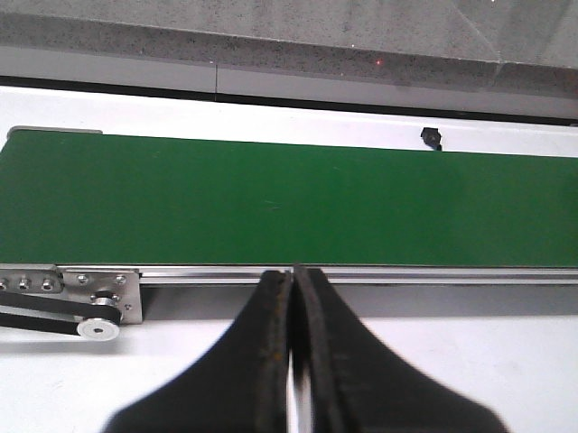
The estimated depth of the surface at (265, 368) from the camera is 7.0 cm.
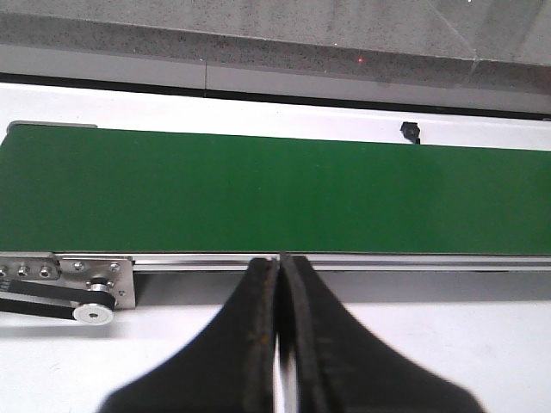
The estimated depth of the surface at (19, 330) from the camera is 32.8 cm.
